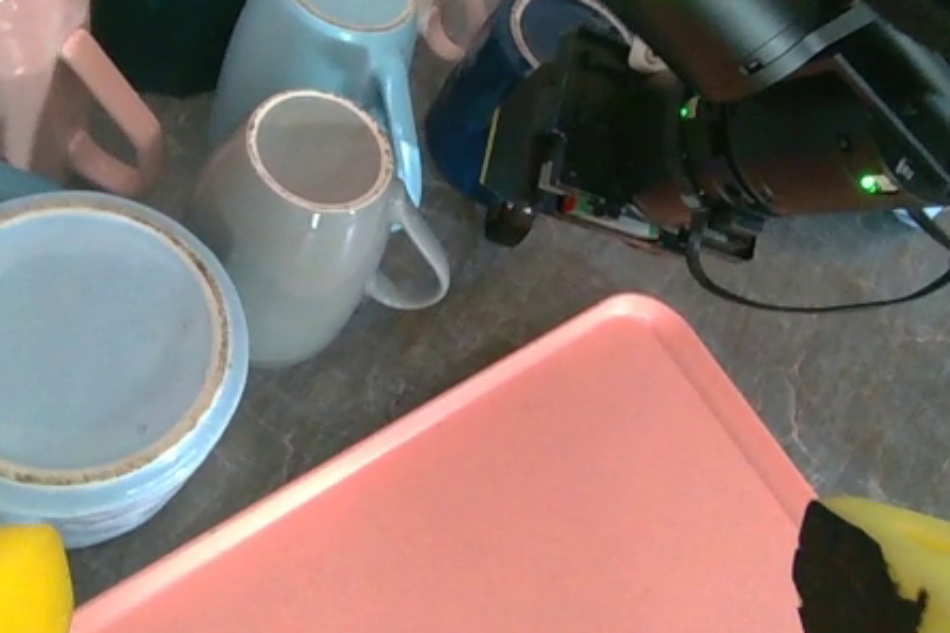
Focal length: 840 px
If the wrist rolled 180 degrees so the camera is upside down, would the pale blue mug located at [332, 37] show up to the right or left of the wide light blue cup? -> left
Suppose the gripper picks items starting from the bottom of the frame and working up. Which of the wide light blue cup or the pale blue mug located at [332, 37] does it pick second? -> the pale blue mug
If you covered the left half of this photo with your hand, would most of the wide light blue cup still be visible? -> no
